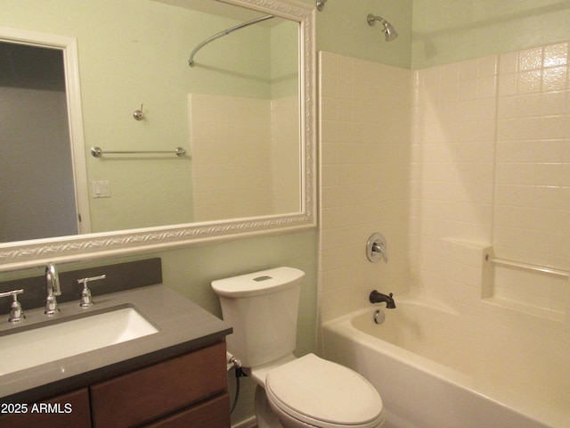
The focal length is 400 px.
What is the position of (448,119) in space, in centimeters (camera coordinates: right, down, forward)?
(93, -53, 230)

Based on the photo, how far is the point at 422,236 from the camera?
2469 millimetres

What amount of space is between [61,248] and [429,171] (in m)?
1.95

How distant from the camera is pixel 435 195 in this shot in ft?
7.85

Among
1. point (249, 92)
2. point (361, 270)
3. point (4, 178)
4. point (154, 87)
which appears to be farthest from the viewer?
point (361, 270)

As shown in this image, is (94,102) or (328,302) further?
(328,302)

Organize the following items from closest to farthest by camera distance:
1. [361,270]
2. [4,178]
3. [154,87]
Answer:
[4,178]
[154,87]
[361,270]

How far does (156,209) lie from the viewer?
1599mm

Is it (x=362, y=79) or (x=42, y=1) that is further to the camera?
(x=362, y=79)

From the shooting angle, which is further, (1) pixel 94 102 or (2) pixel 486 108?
(2) pixel 486 108

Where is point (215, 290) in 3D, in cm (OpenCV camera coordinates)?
(-28, 31, 163)

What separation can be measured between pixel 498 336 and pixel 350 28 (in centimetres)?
175

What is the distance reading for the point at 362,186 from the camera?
7.22 feet

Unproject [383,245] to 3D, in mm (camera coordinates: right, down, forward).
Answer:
(562, 181, 2311)

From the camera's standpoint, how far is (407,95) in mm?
2414

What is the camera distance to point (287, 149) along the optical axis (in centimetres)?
198

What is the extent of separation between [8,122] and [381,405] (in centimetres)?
155

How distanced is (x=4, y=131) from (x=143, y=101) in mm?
480

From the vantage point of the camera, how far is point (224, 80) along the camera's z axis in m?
1.82

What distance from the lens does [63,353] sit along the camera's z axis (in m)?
1.21

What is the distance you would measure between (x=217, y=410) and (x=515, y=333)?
5.21 feet

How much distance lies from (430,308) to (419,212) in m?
0.57

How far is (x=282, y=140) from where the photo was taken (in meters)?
1.97
